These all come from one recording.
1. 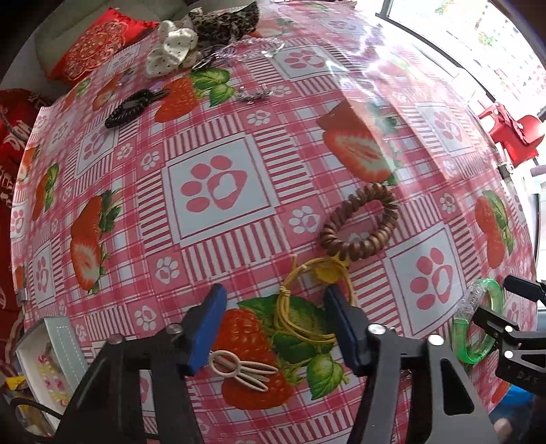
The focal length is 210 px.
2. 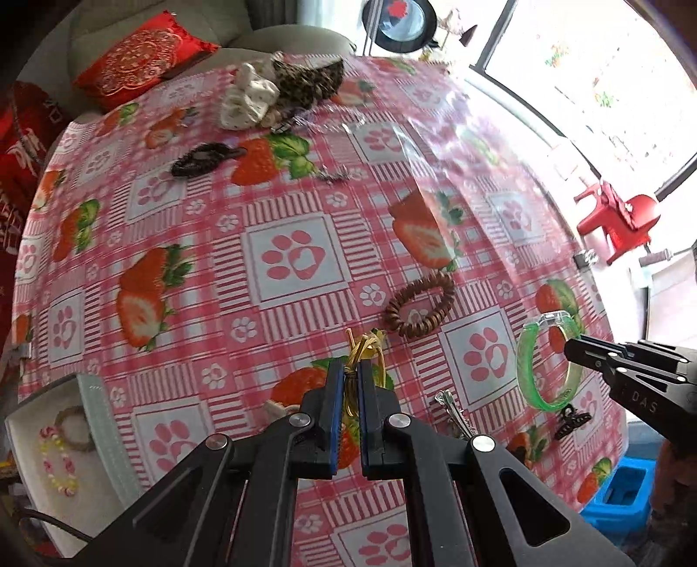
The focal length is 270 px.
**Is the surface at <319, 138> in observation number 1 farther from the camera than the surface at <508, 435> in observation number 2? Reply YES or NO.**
NO

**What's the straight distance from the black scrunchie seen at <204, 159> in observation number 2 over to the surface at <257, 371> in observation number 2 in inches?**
Approximately 8.4in

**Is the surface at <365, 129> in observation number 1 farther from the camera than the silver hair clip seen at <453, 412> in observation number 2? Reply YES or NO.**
NO

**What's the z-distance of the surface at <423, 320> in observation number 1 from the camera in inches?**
Approximately 4.6in

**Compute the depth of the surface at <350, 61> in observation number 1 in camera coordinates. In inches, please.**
Approximately 6.9in

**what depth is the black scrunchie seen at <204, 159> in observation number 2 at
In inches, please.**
Approximately 8.6in

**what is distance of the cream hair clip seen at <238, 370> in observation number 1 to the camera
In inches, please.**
Approximately 4.4in

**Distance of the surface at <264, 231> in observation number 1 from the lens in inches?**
Approximately 5.3in

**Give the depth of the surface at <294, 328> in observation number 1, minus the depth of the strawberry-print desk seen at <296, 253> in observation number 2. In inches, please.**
-3.5in

